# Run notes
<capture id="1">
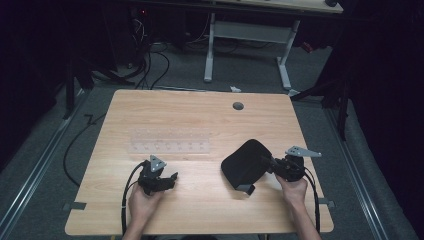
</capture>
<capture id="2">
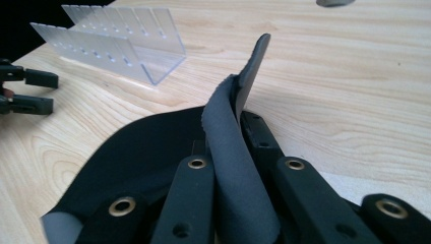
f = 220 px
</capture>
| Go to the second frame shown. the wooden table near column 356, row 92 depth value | 193 mm. |
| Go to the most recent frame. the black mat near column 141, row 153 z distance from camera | 196 mm. |
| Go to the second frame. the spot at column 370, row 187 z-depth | 143 mm. |
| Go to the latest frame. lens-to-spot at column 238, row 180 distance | 69 mm. |
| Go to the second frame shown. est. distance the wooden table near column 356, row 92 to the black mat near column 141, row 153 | 197 mm. |
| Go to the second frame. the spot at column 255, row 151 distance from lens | 84 mm. |
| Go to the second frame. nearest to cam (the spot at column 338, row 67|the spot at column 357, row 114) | The spot at column 357, row 114. |
